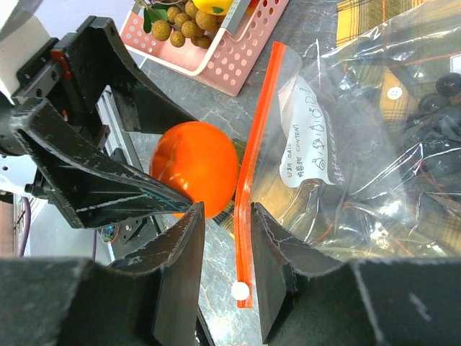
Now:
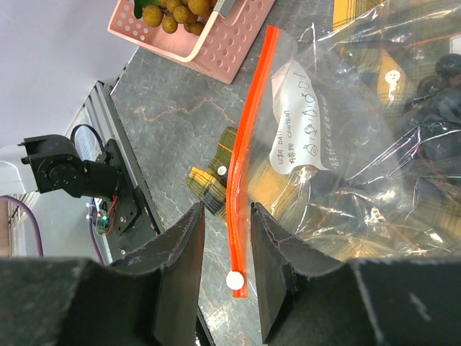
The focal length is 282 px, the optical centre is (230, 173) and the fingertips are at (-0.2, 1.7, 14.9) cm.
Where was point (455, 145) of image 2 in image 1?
[456, 162]
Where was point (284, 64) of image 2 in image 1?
[289, 79]
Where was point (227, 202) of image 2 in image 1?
[235, 215]
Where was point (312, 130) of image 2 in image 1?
[320, 144]
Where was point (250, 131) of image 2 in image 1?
[259, 143]
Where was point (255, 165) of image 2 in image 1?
[265, 178]
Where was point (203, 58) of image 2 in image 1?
[210, 72]
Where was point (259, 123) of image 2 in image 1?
[267, 137]
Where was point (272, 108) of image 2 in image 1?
[280, 122]
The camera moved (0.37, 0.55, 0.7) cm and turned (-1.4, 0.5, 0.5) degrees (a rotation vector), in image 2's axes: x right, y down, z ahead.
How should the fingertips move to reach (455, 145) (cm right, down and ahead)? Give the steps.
Match in image 1: (456, 162)
Lens distortion: small
Without the rotation = (456, 162) rotated by (1.4, -0.5, -0.5) degrees = (452, 153)
Parallax in y = 153 - 145 = 8 px, too small to triangulate
Estimated depth ≈ 20.6 cm
Right of the camera ≈ 16.7 cm
Down from the camera ≈ -2.1 cm
Offset = (right, down, depth) - fingertips = (16.7, -2.1, 20.6) - (-0.2, 1.7, 14.9) = (16.9, -3.8, 5.7) cm
Between the fingers? no
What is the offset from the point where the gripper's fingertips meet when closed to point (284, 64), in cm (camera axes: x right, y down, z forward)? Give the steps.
Match in image 1: (289, 79)
Lens distortion: small
Without the rotation = (289, 79) rotated by (1.4, -0.5, -0.5) degrees = (286, 71)
Parallax in y = 71 - 64 = 7 px, too small to triangulate
Estimated depth ≈ 27.0 cm
Right of the camera = (x - centre x) × depth / focal length = (284 - 230) × 27.0 / 282 = 5.2 cm
Down from the camera = (y - centre y) × depth / focal length = (64 - 173) × 27.0 / 282 = -10.4 cm
Offset = (right, down, depth) - fingertips = (5.2, -10.4, 27.0) - (-0.2, 1.7, 14.9) = (5.4, -12.1, 12.1) cm
Between the fingers? no
